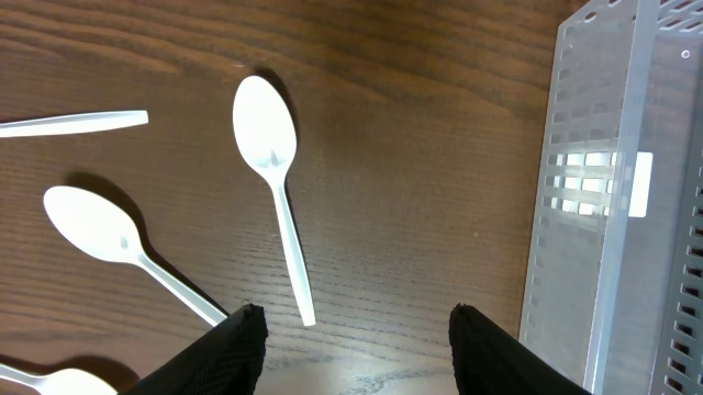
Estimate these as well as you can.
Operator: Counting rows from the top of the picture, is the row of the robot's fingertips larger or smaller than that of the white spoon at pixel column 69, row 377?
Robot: Smaller
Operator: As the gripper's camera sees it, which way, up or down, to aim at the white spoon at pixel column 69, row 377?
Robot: down
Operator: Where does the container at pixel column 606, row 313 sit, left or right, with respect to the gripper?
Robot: right
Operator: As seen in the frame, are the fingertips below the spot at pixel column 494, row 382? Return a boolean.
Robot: False
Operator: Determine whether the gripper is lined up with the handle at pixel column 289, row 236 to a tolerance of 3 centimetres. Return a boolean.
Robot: False
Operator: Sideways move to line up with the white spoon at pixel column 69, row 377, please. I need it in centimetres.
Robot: 19.6 left
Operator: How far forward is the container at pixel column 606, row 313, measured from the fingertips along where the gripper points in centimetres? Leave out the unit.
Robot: 5.4
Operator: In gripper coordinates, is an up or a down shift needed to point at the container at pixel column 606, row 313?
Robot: down
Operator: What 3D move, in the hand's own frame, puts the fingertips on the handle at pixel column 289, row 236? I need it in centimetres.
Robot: 4.4 left; 5.8 down; 13.5 forward
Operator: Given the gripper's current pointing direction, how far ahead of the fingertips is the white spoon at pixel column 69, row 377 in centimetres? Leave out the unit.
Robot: 9.2
